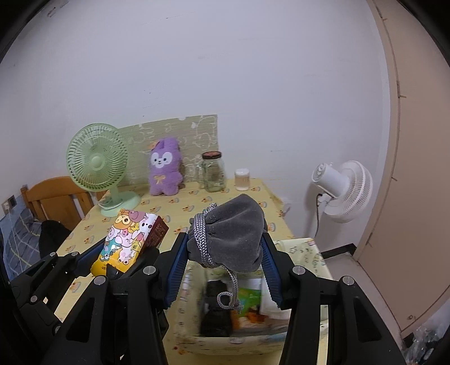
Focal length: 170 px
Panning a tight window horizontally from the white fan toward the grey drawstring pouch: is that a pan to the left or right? left
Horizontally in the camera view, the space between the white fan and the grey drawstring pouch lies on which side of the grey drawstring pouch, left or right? right
